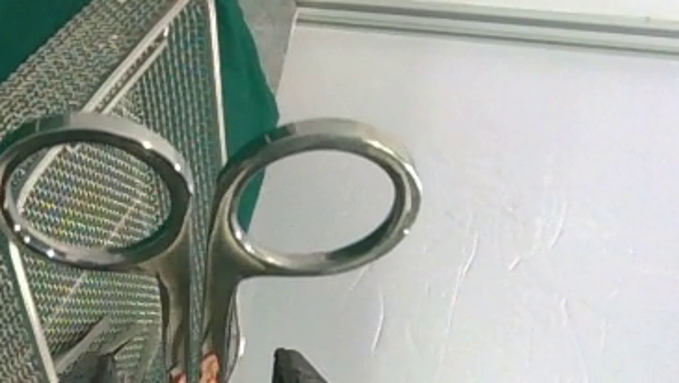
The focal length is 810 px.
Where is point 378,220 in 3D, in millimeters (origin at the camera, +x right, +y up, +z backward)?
(39, -33, -912)

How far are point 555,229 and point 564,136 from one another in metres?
0.104

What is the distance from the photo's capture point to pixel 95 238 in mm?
535

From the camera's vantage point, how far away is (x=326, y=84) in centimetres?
97.2

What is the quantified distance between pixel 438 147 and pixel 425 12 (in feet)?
0.518

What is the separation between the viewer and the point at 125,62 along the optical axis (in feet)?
1.336

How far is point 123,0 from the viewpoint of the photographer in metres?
0.473

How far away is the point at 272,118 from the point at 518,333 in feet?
1.148

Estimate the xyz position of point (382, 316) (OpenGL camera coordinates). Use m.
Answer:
(0.043, -0.136, -0.877)

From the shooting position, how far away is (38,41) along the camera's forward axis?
431mm

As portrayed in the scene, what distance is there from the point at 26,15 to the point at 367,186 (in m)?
0.550

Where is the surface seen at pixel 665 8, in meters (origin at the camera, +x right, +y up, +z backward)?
(0.326, 0.184, -0.912)

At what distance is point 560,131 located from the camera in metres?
0.924

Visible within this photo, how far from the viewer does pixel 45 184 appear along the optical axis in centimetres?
45.9

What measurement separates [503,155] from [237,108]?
312mm

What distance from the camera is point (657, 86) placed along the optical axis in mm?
929

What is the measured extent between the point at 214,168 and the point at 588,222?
0.463m

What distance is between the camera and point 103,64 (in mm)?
408
